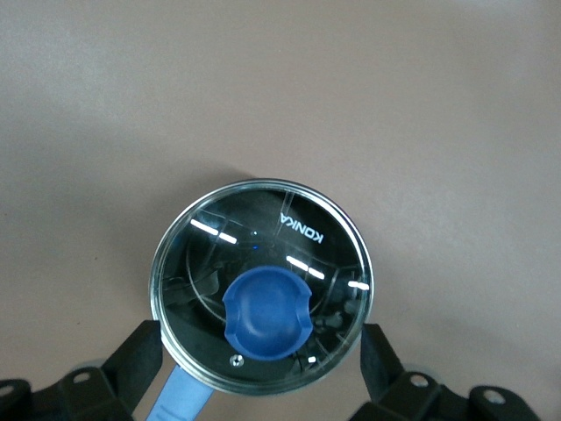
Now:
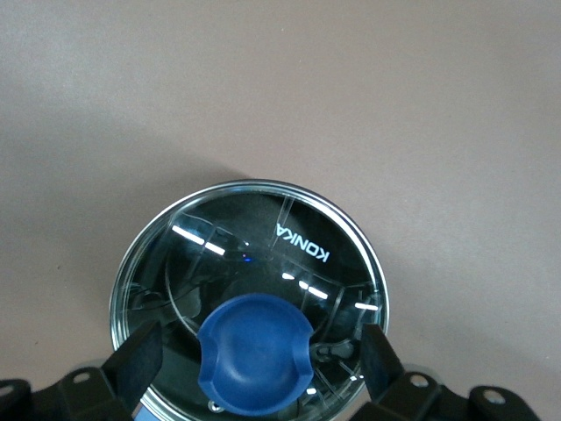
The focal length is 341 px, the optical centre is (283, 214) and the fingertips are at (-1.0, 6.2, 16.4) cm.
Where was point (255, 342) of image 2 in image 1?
[267, 304]
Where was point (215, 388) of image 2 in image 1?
[237, 339]
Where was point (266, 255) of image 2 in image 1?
[271, 243]
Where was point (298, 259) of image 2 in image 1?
[299, 243]
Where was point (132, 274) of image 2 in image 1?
[164, 264]
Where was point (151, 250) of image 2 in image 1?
[175, 243]
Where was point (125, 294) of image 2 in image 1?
[160, 278]
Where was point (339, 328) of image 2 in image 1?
[334, 304]
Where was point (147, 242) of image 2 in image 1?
[173, 237]
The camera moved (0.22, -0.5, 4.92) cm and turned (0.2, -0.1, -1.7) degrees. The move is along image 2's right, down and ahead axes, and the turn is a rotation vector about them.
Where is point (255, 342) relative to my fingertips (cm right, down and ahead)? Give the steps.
In image 1: (267, 304)
Lens distortion: small
Without the rotation = (267, 304) rotated by (-0.2, 0.1, 1.7) degrees = (265, 305)
Parallax in y = 305 - 342 = -37 px
Pixels from centre = 305 - 214 = 91 px
Depth = (focal length * move down - pixels from centre * move ahead) / parallax = (341 * (-0.5) - 91 * 4.92) / (-37) = (-170.5 - 447.72) / (-37) = -618.22 / (-37) = 16.7 cm
Right of the camera = (x - centre x) * depth / focal length = (255 - 283) * 16.7 / 341 = -1.4 cm
Down from the camera = (y - centre y) * depth / focal length = (342 - 214) * 16.7 / 341 = 6.3 cm
Offset = (right, down, depth) - fingertips = (-1.4, 6.3, 16.7) - (-1.0, 6.2, 16.4) = (-0.4, 0.1, 0.3) cm
Between the fingers? yes
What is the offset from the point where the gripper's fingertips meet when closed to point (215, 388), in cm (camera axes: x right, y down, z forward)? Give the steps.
In image 1: (237, 339)
Lens distortion: small
Without the rotation = (237, 339) rotated by (-0.2, 0.1, 1.7) degrees = (234, 339)
Parallax in y = 339 - 388 = -49 px
Pixels from centre = 339 - 214 = 125 px
Depth = (focal length * move down - pixels from centre * move ahead) / parallax = (341 * (-0.5) - 125 * 4.92) / (-49) = (-170.5 - 615) / (-49) = -785.5 / (-49) = 16.0 cm
Right of the camera = (x - centre x) * depth / focal length = (215 - 283) * 16.0 / 341 = -3.2 cm
Down from the camera = (y - centre y) * depth / focal length = (388 - 214) * 16.0 / 341 = 8.2 cm
Offset = (right, down, depth) - fingertips = (-3.2, 8.2, 16.0) - (-1.0, 6.2, 16.4) = (-2.2, 2.0, -0.4) cm
Between the fingers? no
